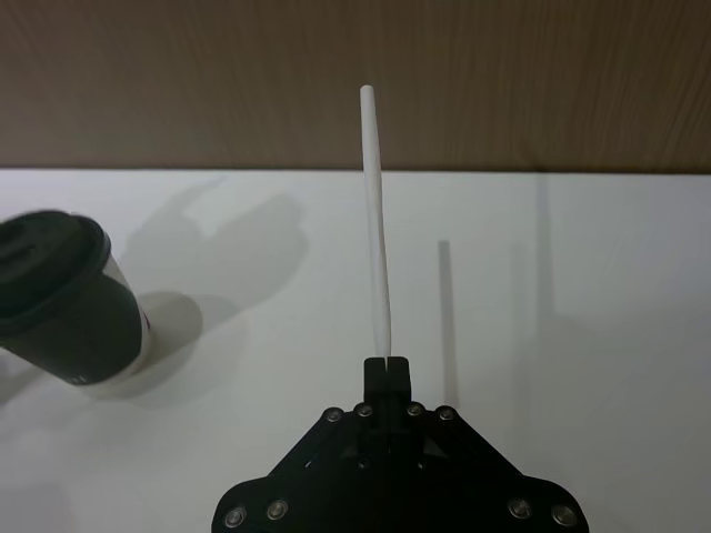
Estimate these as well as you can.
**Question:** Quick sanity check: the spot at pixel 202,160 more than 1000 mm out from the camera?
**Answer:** no

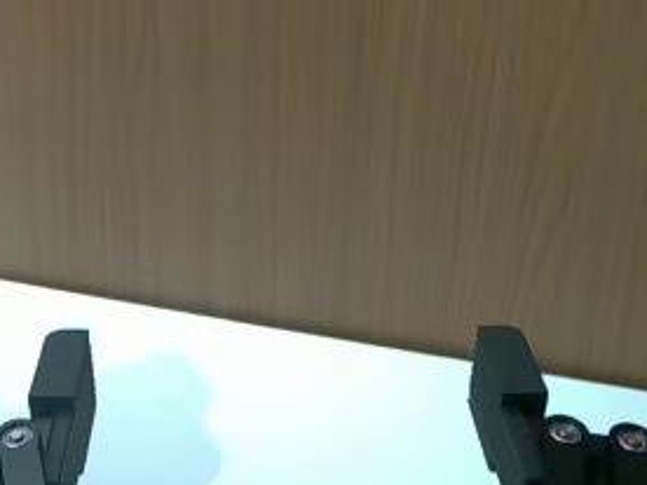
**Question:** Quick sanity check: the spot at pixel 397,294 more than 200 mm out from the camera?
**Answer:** yes

